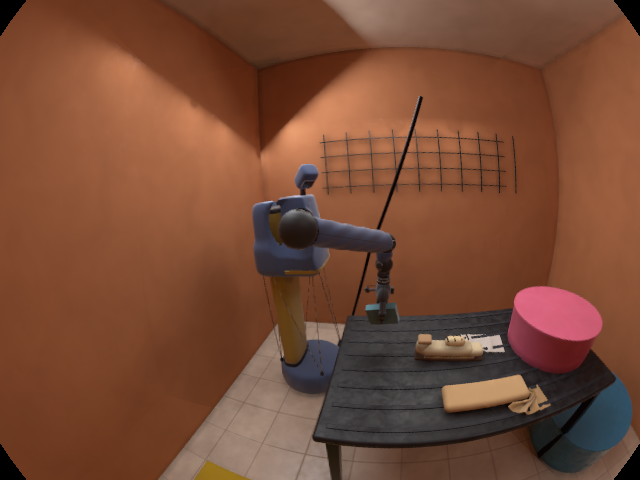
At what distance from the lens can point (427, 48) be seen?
156.7 centimetres

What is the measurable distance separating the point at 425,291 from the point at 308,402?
5.159 feet

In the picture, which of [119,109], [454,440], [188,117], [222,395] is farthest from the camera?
[222,395]

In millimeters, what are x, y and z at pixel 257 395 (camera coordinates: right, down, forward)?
(-505, 1256, 1502)

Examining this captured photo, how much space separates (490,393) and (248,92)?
284.2 centimetres

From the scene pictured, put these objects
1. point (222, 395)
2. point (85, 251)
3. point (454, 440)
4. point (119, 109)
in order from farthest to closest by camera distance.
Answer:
point (222, 395) > point (119, 109) > point (85, 251) > point (454, 440)

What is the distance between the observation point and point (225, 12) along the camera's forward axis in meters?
0.986

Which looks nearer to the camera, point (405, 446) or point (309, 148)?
point (405, 446)

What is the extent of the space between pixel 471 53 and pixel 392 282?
266.5 cm

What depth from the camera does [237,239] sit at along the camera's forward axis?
1885 millimetres

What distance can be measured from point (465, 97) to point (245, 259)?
8.741ft

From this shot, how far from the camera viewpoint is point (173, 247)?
3.904ft

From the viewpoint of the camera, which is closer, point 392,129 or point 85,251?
point 85,251

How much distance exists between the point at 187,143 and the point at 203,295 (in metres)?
1.052

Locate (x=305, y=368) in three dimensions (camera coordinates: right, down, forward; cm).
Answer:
(-11.3, 100.2, 158.8)

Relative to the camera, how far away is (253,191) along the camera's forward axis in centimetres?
214.7

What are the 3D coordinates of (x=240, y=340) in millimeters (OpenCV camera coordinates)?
(-711, 898, 1824)

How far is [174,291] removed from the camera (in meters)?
1.175

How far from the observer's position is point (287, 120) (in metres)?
2.108

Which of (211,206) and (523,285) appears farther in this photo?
(523,285)

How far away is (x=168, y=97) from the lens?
101.4cm

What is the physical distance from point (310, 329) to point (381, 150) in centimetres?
202.5

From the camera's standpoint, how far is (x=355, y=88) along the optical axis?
73.78 inches
